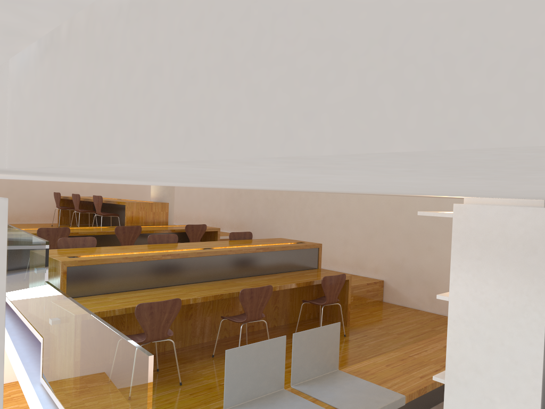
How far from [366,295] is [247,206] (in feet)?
11.2

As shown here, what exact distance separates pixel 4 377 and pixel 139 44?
11574mm

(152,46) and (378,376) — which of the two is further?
(378,376)

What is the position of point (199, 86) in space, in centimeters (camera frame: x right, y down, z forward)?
(-3, -5, 20)

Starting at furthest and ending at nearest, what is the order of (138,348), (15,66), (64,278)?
1. (64,278)
2. (138,348)
3. (15,66)

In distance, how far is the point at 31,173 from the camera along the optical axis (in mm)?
627

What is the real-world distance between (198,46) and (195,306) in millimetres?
4650

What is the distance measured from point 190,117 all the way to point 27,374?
14.6 feet

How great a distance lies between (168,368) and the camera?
4.04 m

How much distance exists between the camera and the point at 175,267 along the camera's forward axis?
456 cm

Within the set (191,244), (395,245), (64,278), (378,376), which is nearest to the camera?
(378,376)

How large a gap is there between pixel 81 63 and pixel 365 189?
24.3 inches

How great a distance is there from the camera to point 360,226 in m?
7.27

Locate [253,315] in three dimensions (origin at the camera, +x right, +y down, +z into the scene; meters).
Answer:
(-0.17, 0.99, 4.23)

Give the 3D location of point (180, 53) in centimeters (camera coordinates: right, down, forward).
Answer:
(-4, -7, 21)

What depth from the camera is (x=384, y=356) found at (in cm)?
356

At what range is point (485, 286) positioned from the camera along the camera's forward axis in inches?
68.9

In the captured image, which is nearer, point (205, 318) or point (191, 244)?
point (205, 318)

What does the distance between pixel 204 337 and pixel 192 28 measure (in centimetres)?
482

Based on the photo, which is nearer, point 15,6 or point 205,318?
point 15,6

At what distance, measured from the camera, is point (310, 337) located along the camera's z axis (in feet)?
9.93

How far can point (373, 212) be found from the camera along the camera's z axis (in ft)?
23.3

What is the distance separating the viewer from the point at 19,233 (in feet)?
15.0
